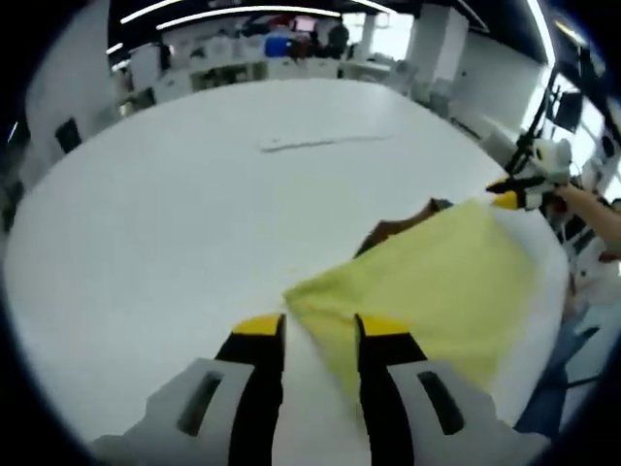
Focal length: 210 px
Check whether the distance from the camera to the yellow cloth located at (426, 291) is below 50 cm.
Yep
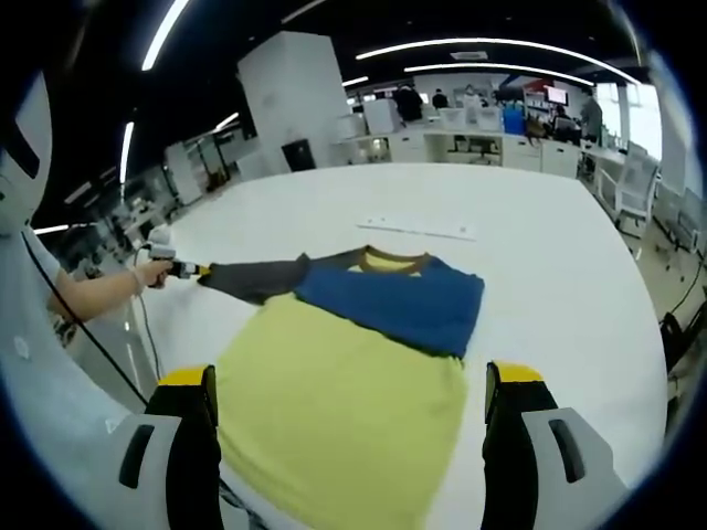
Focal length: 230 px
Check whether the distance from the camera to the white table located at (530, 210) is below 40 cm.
Nope
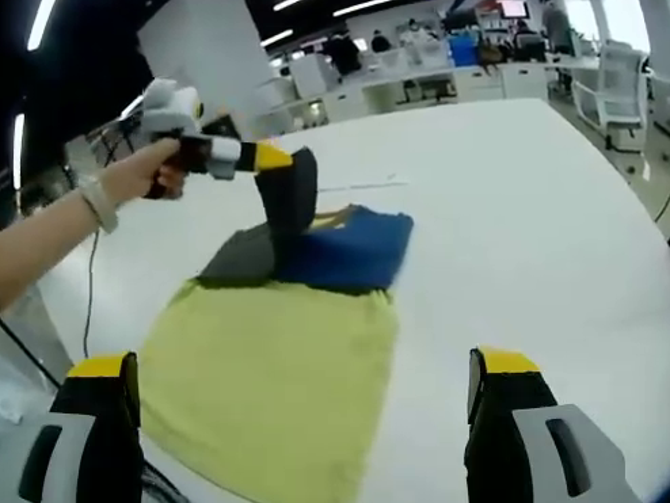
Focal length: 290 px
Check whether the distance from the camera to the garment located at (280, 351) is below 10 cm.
Nope
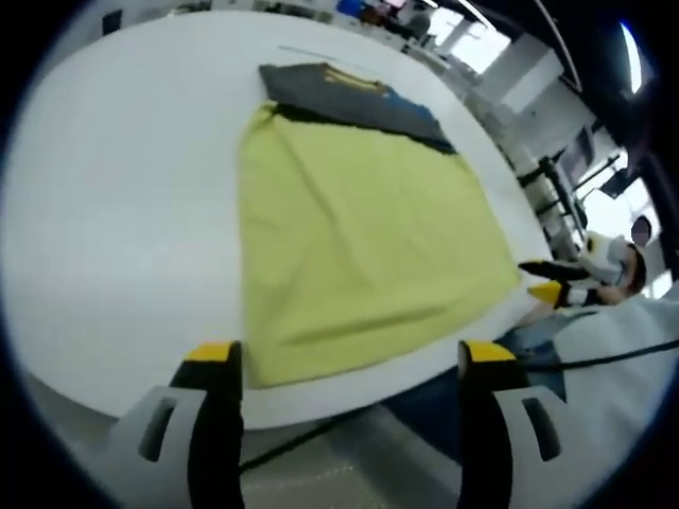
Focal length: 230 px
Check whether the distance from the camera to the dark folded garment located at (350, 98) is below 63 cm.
Yep
